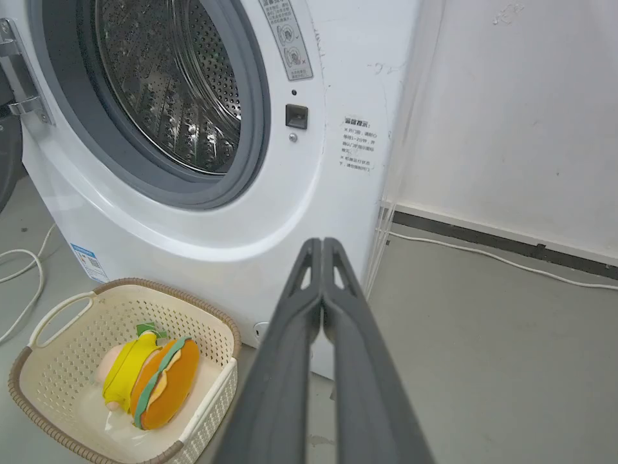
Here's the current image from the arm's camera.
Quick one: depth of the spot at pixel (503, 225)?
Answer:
81.8 centimetres
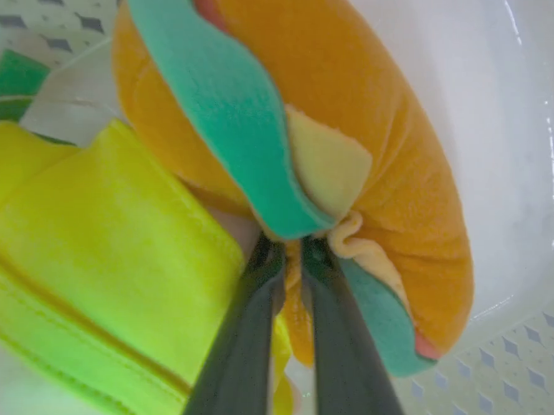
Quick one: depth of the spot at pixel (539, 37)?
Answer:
10.2 centimetres
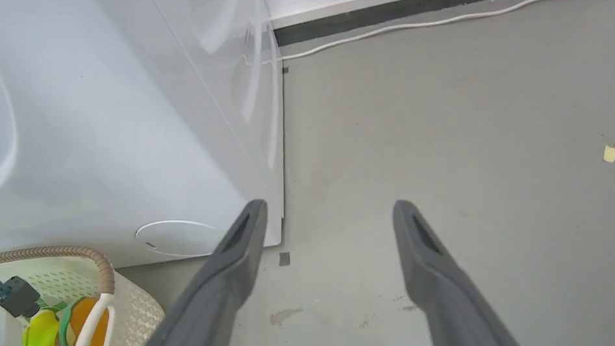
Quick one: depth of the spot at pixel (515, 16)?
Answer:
65.1 centimetres
